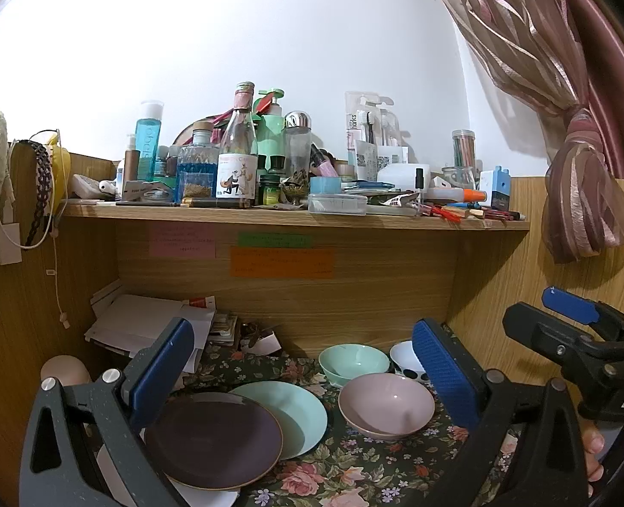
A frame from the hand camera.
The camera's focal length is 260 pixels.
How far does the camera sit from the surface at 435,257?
About 572mm.
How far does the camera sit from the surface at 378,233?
About 537mm.
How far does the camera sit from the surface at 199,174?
About 294mm.
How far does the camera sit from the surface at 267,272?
About 517mm.
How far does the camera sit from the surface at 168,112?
About 431mm.
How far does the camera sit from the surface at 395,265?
About 559mm.
